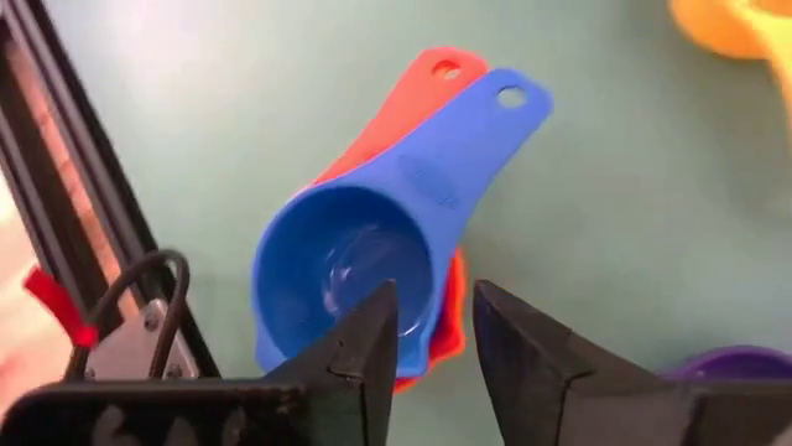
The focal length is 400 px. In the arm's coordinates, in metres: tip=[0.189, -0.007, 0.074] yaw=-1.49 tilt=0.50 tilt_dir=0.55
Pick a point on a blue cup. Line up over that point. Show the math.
Blue cup: pixel (340, 265)
Spot straight below the gripper: (452, 288)
Error right in the image ≈ -0.045 m
Error up in the image ≈ 0.009 m
Image right, in the arm's axes = (cos(yaw), sin(yaw)) = (cos(-1.49), sin(-1.49)) = (0.081, -0.997)
Image up, in the arm's axes = (-sin(yaw), cos(yaw)) = (0.997, 0.081)
Move = error right * image right + error up * image up = -0.045 * (0.081, -0.997) + 0.009 * (0.997, 0.081) = (0.005, 0.046) m
Goal = tip + move = (0.189, -0.007) + (0.005, 0.046) = (0.194, 0.039) m
Length of the move = sqrt(0.005^2 + 0.046^2) = 0.046 m
Lined up already (within 0.02 m)? 0.046 >= 0.02, so no
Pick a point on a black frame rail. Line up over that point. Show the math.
Black frame rail: pixel (50, 186)
Spot straight below the gripper: (452, 288)
Error right in the image ≈ -0.276 m
Error up in the image ≈ 0.062 m
Image right, in the arm's axes = (cos(yaw), sin(yaw)) = (cos(-1.49), sin(-1.49)) = (0.081, -0.997)
Image up, in the arm's axes = (-sin(yaw), cos(yaw)) = (0.997, 0.081)
Move = error right * image right + error up * image up = -0.276 * (0.081, -0.997) + 0.062 * (0.997, 0.081) = (0.039, 0.280) m
Goal = tip + move = (0.189, -0.007) + (0.039, 0.280) = (0.228, 0.273) m
Length of the move = sqrt(0.039^2 + 0.280^2) = 0.283 m
Lined up already (within 0.02 m)? 0.283 >= 0.02, so no
